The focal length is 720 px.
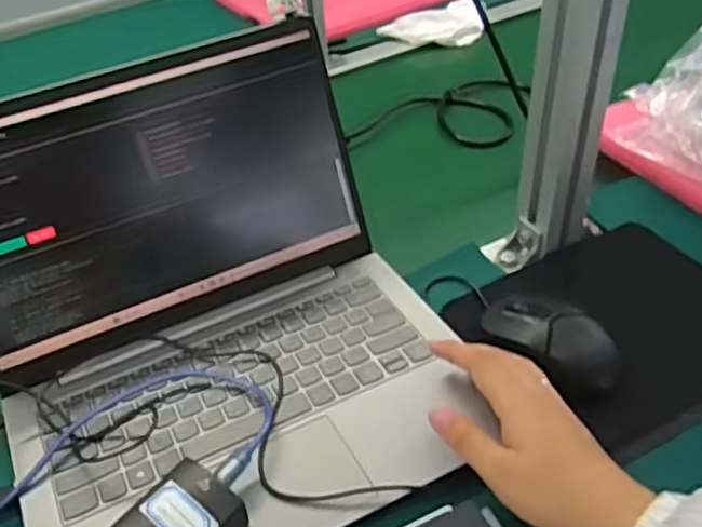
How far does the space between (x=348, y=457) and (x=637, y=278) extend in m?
0.299

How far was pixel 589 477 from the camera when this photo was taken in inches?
16.28

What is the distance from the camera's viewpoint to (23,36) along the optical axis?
1185 millimetres

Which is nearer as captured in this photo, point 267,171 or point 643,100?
point 267,171

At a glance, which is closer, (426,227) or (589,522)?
(589,522)

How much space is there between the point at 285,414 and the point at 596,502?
20.5cm

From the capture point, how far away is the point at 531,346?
1.756 ft

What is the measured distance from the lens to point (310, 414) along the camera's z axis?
50.2cm

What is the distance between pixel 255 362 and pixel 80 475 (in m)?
0.147

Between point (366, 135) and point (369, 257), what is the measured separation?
30.4 centimetres

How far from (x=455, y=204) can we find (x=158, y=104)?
1.415 feet

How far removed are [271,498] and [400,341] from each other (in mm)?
160

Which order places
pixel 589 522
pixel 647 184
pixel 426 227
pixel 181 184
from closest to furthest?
pixel 589 522 < pixel 181 184 < pixel 647 184 < pixel 426 227

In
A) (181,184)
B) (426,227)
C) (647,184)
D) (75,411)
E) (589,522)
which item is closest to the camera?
(589,522)

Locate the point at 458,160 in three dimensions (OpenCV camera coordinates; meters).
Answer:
(0.124, -0.122, 0.855)

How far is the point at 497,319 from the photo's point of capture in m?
0.561

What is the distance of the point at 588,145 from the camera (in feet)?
1.890

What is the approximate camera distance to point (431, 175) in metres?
0.875

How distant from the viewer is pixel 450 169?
862 mm

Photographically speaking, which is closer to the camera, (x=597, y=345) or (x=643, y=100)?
(x=597, y=345)

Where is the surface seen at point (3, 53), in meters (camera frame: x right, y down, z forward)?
(-0.578, -0.349, 1.142)

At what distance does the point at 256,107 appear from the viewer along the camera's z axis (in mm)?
572

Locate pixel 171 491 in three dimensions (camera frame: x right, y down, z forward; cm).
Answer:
(-10.8, 13.6, 42.3)
